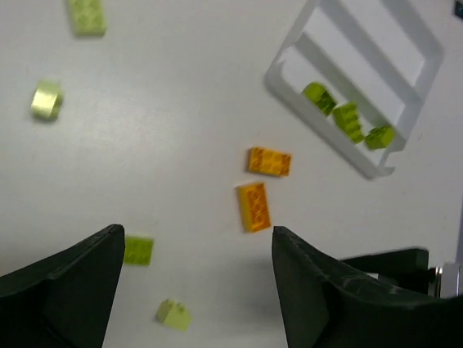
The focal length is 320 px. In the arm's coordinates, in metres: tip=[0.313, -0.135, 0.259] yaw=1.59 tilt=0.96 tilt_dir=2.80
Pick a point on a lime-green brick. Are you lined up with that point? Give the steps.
Lime-green brick: pixel (86, 11)
Where the gripper would land if lowered straight down: (109, 207)
Offset right in the image ≈ -0.029 m
Offset up in the image ≈ 0.209 m
Image right, in the arm's axes = (cos(yaw), sin(yaw)) = (cos(1.59), sin(1.59)) = (-0.019, 1.000)
Image up, in the arm's axes = (-sin(yaw), cos(yaw)) = (-1.000, -0.019)
Move = offset right · image right + offset up · image up = -0.029 · (-0.019, 1.000) + 0.209 · (-1.000, -0.019) = (-0.208, -0.033) m
Target = tip + move = (0.313, -0.135) + (-0.208, -0.033) = (0.105, -0.168) m
Distance to move = √((-0.208)² + (-0.033)²) = 0.211 m
Lined up (within 0.02 m)? 0.211 ≥ 0.02, so no
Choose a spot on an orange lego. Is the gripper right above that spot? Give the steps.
Orange lego: pixel (253, 205)
Where the gripper would land if lowered straight down: (109, 207)
Offset right in the image ≈ 0.180 m
Offset up in the image ≈ 0.000 m
Image right, in the arm's axes = (cos(yaw), sin(yaw)) = (cos(1.59), sin(1.59)) = (-0.019, 1.000)
Image up, in the arm's axes = (-sin(yaw), cos(yaw)) = (-1.000, -0.019)
Move = offset right · image right + offset up · image up = 0.180 · (-0.019, 1.000) + 0.000 · (-1.000, -0.019) = (-0.003, 0.180) m
Target = tip + move = (0.313, -0.135) + (-0.003, 0.180) = (0.310, 0.045) m
Distance to move = √((-0.003)² + 0.180²) = 0.180 m
Lined up (within 0.02 m)? 0.180 ≥ 0.02, so no
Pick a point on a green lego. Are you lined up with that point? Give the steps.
Green lego: pixel (173, 314)
Where the gripper would land if lowered straight down: (109, 207)
Offset right in the image ≈ 0.069 m
Offset up in the image ≈ -0.126 m
Image right, in the arm's axes = (cos(yaw), sin(yaw)) = (cos(1.59), sin(1.59)) = (-0.019, 1.000)
Image up, in the arm's axes = (-sin(yaw), cos(yaw)) = (-1.000, -0.019)
Move = offset right · image right + offset up · image up = 0.069 · (-0.019, 1.000) + (-0.126) · (-1.000, -0.019) = (0.125, 0.071) m
Target = tip + move = (0.313, -0.135) + (0.125, 0.071) = (0.438, -0.064) m
Distance to move = √(0.125² + 0.071²) = 0.144 m
Lined up (within 0.02 m)? 0.144 ≥ 0.02, so no
